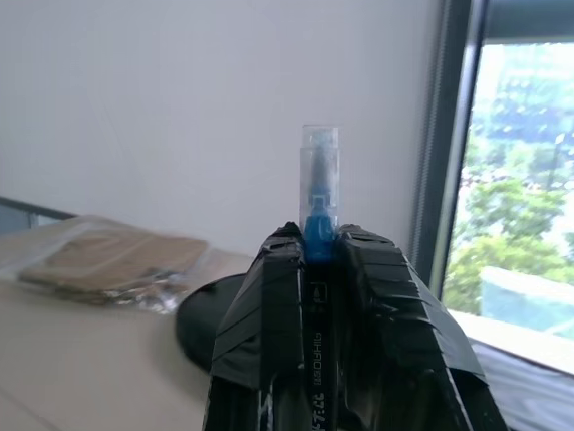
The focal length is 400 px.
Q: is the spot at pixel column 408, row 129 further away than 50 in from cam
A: No.
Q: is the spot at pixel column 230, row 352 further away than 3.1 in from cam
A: No.
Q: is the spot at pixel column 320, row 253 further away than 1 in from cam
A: Yes.
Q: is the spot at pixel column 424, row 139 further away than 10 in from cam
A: Yes.
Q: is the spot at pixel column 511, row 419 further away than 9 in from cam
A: Yes.
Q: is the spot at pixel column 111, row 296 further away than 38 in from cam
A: No.
